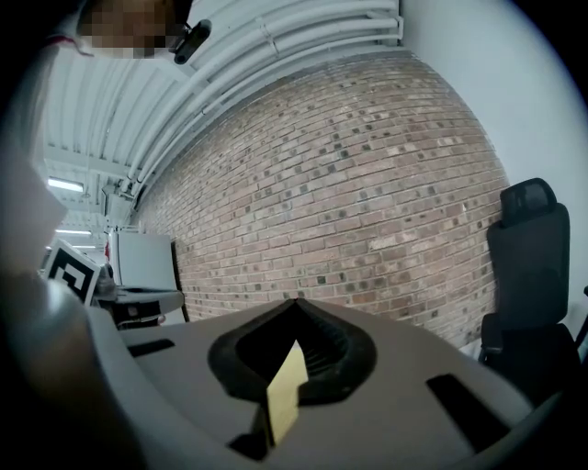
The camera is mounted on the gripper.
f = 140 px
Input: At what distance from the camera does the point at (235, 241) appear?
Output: It's 33.2 inches away.
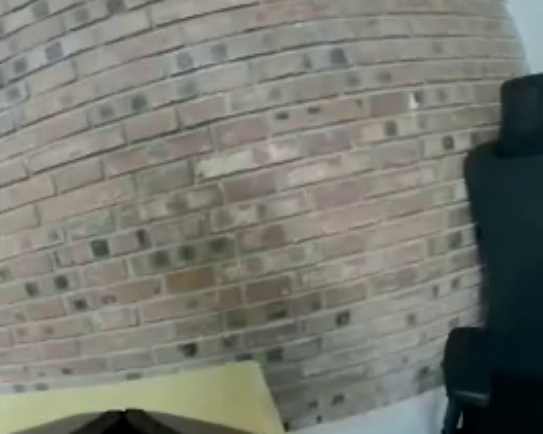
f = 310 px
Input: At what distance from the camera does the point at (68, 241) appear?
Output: It's 23.3 inches away.
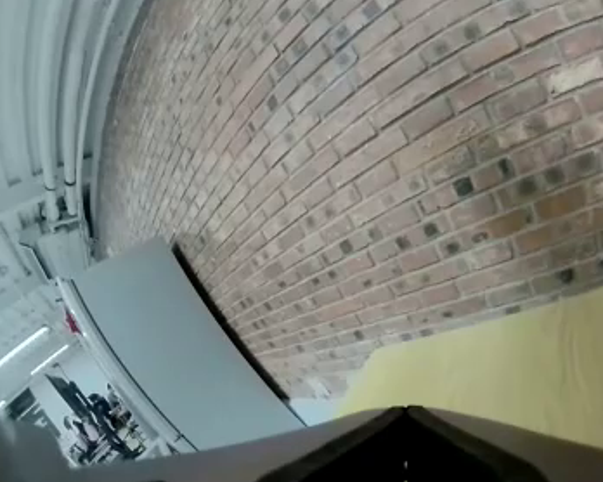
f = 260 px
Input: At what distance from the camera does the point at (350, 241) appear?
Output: It's 29.8 inches away.
